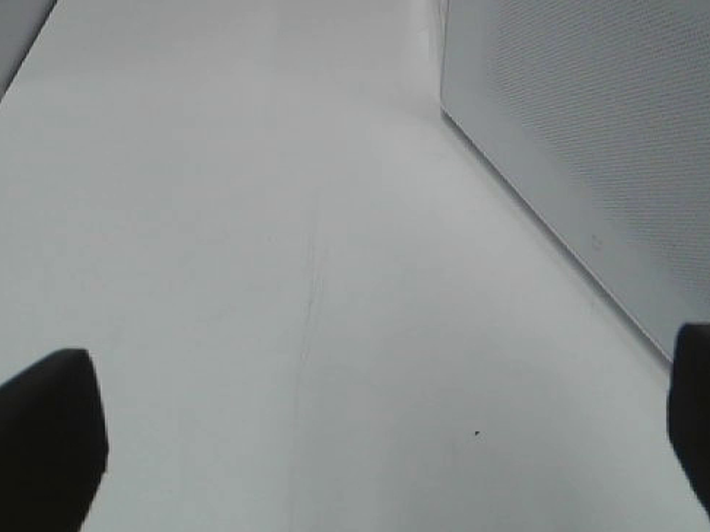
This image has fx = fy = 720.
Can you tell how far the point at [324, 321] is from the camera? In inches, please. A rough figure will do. 17
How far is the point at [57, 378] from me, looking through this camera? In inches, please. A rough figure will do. 4
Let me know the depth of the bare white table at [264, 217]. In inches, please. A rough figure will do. 19
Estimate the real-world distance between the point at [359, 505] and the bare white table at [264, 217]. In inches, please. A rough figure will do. 8
